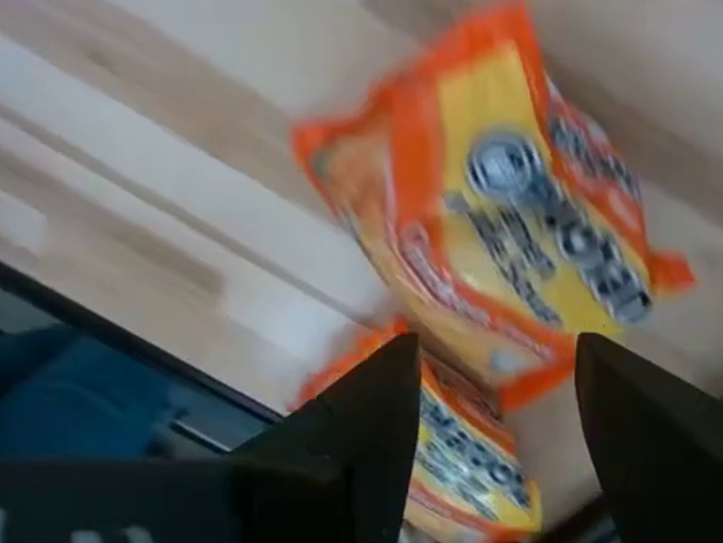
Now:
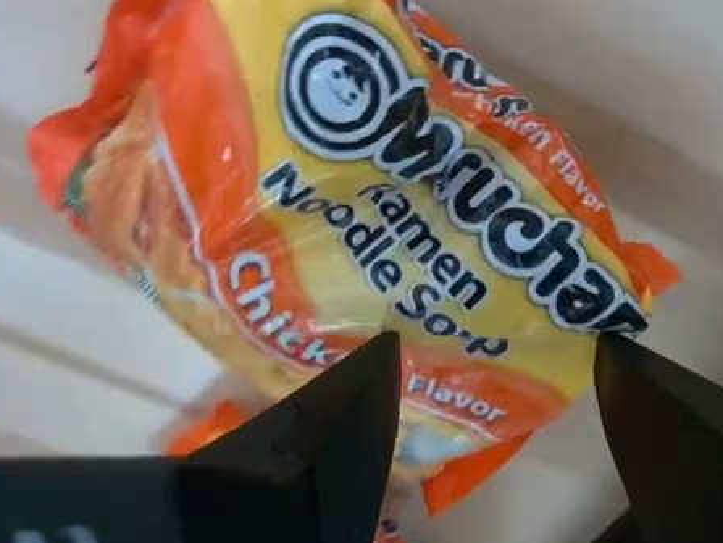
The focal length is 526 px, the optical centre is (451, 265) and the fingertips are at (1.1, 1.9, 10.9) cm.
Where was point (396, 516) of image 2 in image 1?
[493, 408]
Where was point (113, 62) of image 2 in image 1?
[370, 108]
